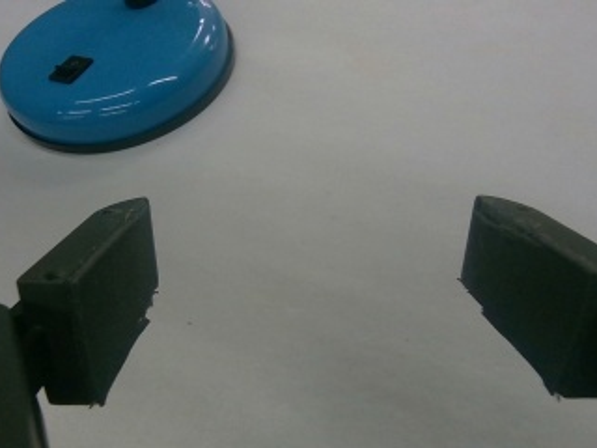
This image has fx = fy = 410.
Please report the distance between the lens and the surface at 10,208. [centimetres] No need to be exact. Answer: 20 centimetres
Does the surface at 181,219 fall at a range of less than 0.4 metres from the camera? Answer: yes
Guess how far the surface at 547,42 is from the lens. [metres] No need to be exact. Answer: 0.24 metres
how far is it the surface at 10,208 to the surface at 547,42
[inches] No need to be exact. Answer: 12 inches
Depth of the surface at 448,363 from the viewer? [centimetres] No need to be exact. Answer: 15 centimetres
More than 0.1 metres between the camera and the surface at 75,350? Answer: no
